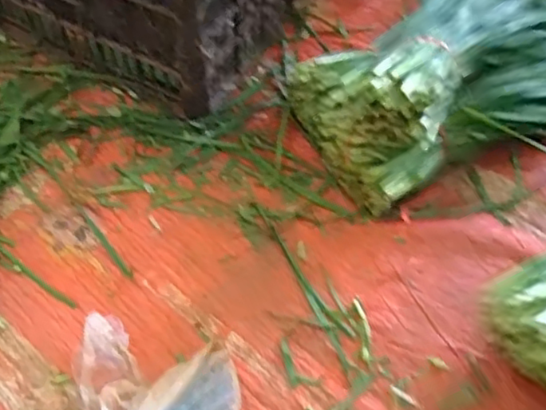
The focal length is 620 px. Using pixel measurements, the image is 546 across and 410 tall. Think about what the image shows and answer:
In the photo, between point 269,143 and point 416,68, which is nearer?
point 416,68

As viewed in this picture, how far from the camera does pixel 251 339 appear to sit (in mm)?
745

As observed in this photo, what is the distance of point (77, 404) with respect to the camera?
686 millimetres

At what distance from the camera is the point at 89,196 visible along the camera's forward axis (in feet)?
2.744

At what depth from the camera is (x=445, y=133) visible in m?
0.789

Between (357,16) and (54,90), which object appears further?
(357,16)

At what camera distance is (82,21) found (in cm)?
87.8

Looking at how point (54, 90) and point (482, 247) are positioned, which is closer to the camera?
point (482, 247)

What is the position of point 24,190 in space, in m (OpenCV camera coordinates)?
(-0.348, -0.019, 0.835)

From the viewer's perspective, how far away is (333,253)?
0.821 metres

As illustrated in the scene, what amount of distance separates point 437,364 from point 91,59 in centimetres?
64.2

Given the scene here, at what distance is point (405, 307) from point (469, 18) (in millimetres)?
373

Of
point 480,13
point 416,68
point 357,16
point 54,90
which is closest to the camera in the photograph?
point 416,68

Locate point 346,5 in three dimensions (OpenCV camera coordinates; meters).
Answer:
(0.127, -0.348, 1.088)

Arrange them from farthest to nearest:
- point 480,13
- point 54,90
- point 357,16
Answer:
point 357,16, point 54,90, point 480,13

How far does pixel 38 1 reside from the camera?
2.958 feet

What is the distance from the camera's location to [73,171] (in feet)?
2.810

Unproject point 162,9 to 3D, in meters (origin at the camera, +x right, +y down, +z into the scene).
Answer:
(-0.139, -0.247, 0.759)

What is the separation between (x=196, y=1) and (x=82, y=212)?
320 millimetres

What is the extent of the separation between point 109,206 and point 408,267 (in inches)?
15.52

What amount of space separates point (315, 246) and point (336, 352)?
0.461 ft

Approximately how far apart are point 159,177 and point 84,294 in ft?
0.629

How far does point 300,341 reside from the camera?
74.2cm
